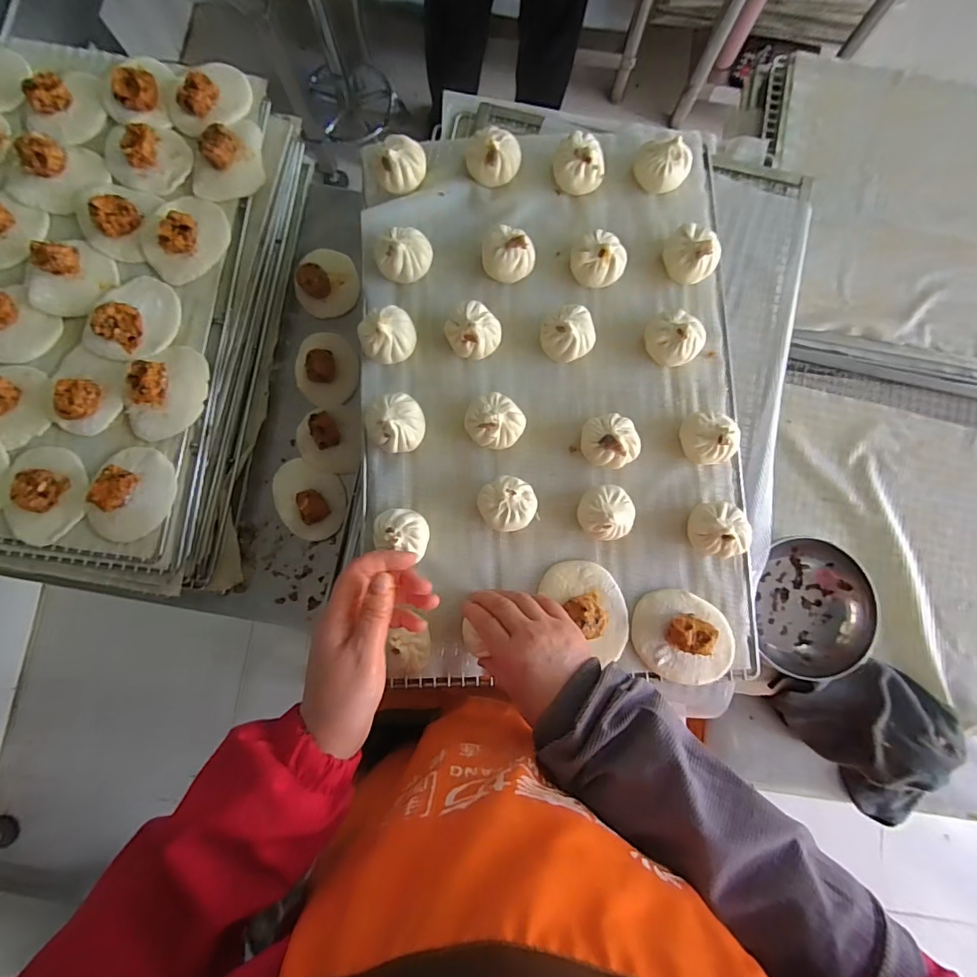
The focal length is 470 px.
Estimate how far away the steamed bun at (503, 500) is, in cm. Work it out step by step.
Opposite edges: (476, 504), (537, 504)
Actual size ≈ 6.0 cm
Size in pixels = 537 − 476 = 61 px
Depth = focal length × actual size ÷ size in pixels = 470 × 6.0 ÷ 61 = 46.2 cm
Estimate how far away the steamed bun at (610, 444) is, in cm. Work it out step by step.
Opposite edges: (580, 441), (641, 441)
Actual size ≈ 6.1 cm
Size in pixels = 641 − 580 = 61 px
Depth = focal length × actual size ÷ size in pixels = 470 × 6.1 ÷ 61 = 47.0 cm
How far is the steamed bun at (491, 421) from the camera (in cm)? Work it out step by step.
Opposite edges: (463, 421), (526, 421)
Actual size ≈ 6.3 cm
Size in pixels = 526 − 463 = 63 px
Depth = focal length × actual size ÷ size in pixels = 470 × 6.3 ÷ 63 = 47.0 cm
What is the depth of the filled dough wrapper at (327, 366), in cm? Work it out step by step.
Opposite edges: (327, 332), (327, 408)
Actual size ≈ 10.1 cm
Size in pixels = 408 − 332 = 76 px
Depth = focal length × actual size ÷ size in pixels = 470 × 10.1 ÷ 76 = 62.5 cm
